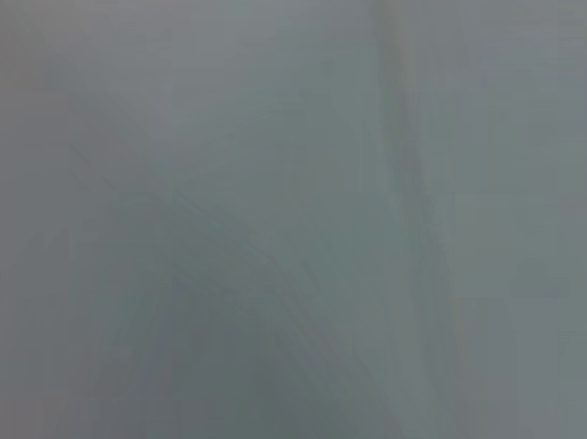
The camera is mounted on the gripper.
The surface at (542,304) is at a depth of 74.2 centimeters.
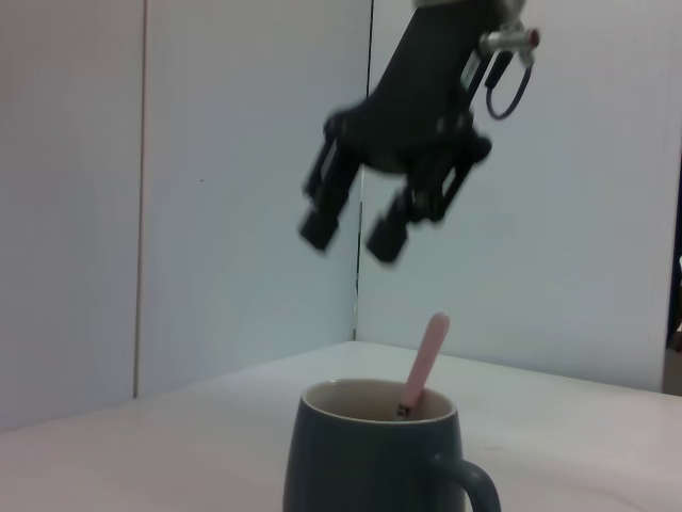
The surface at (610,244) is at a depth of 79.7 centimeters.
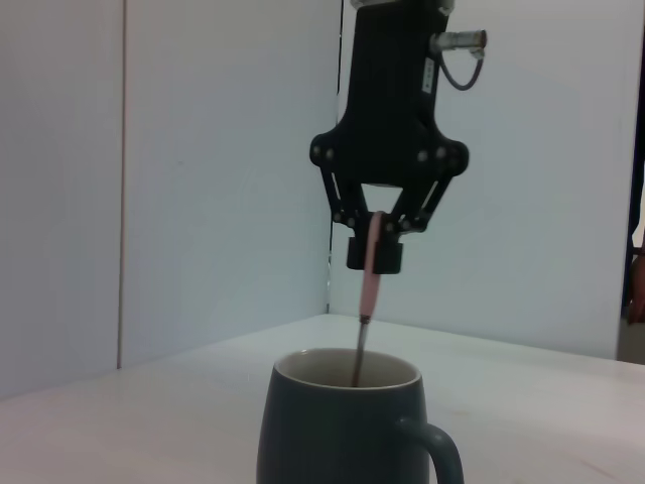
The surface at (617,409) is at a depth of 56.9 centimeters.
